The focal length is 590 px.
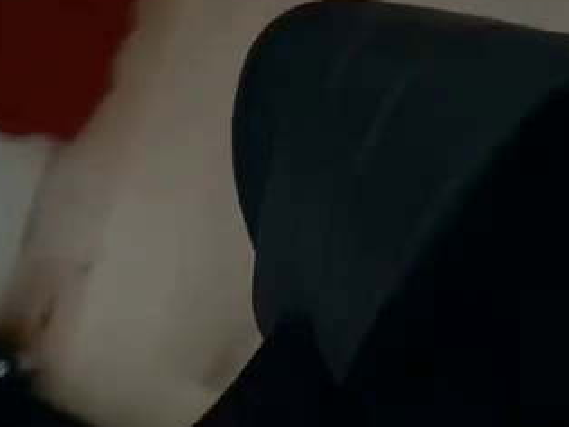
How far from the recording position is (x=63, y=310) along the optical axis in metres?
0.305

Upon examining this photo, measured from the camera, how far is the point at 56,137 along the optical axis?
12.09 inches

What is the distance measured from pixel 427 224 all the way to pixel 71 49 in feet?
0.783

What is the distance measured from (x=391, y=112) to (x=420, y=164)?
15mm

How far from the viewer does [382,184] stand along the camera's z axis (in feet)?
0.310

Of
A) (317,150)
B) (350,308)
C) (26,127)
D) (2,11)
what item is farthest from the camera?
(26,127)

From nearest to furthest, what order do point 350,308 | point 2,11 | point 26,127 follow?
point 350,308, point 2,11, point 26,127

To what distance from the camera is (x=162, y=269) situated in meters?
0.291

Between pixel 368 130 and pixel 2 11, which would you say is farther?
pixel 2 11

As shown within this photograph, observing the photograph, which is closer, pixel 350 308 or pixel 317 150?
pixel 350 308

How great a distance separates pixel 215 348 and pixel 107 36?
0.163m

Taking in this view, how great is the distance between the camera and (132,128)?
0.985 feet

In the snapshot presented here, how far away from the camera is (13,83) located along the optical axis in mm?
254

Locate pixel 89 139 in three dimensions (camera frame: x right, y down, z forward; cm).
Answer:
(-10.3, -3.9, 30.7)

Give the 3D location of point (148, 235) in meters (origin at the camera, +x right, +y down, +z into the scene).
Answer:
(-0.069, 0.011, 0.294)

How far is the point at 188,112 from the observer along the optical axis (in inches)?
11.50

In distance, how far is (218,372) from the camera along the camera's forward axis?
10.98 inches

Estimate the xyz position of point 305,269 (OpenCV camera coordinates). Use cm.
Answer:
(0.4, 1.0, 10.7)

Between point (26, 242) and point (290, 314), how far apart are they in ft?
0.825

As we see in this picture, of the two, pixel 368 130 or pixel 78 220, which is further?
pixel 78 220

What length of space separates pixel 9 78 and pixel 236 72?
10.2 cm

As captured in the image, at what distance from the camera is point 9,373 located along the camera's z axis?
0.996 ft

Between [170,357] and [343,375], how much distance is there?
0.722ft
